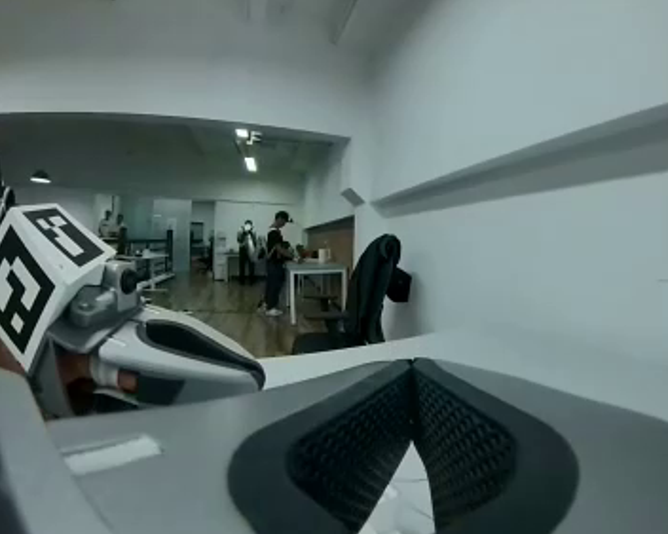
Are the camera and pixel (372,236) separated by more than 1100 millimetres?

yes

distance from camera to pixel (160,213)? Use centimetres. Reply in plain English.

From the lens, pixel (160,213) is about 607.8 centimetres away.

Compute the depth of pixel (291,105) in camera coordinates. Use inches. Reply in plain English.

The distance from the camera to pixel (291,105) is 100.2 inches.

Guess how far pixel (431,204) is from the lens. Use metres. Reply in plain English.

Along the camera's viewing axis, pixel (431,204) is 1.872 metres out.

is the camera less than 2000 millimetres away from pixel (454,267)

yes

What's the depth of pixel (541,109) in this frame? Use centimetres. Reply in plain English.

Pixel (541,109) is at a depth of 76.0 centimetres.

